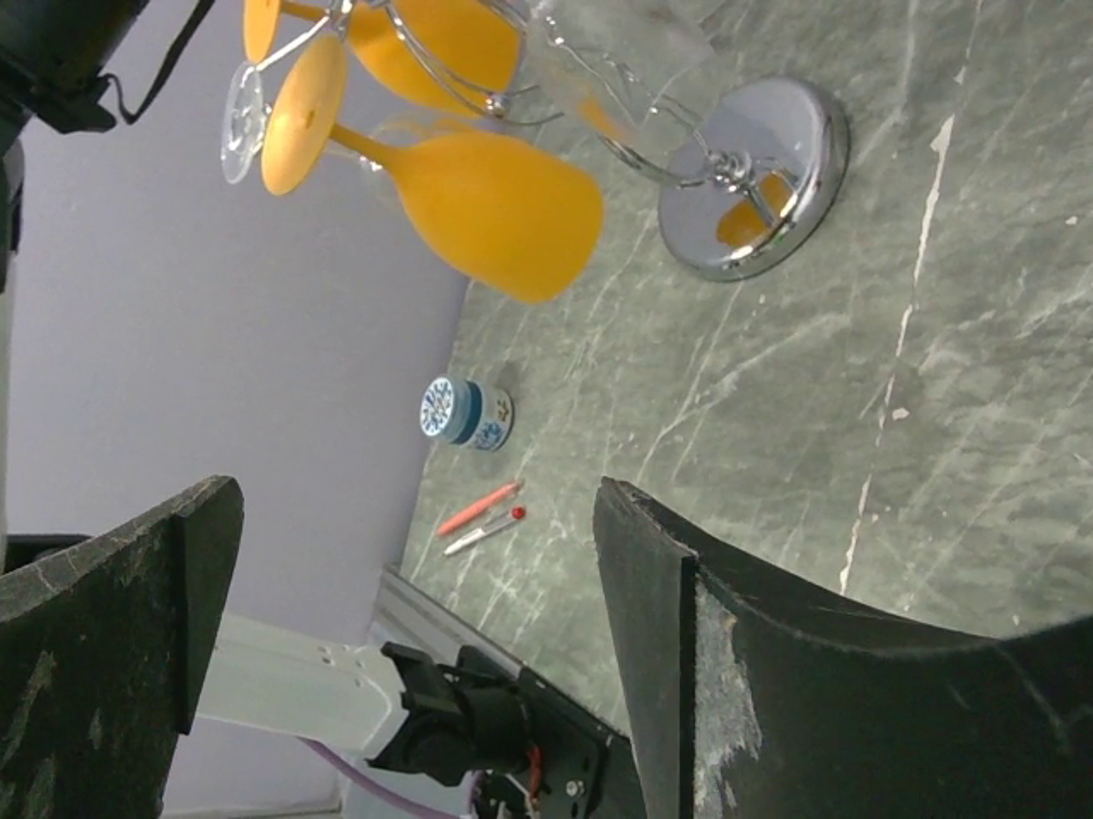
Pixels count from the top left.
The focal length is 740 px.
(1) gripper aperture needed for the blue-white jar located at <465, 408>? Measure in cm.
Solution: Around 6.0 cm.
